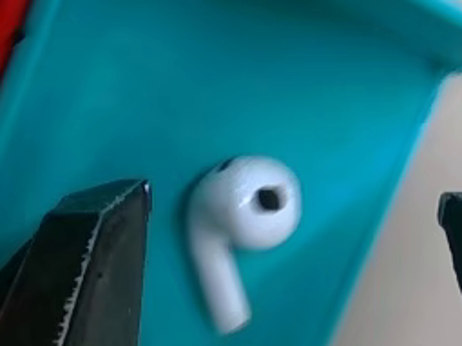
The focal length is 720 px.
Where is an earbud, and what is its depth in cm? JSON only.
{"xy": [247, 201], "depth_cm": 11.6}
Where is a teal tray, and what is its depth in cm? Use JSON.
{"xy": [207, 29], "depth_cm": 11.5}
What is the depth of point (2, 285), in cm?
7.1
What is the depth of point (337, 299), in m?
0.141
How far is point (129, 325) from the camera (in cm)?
8.0
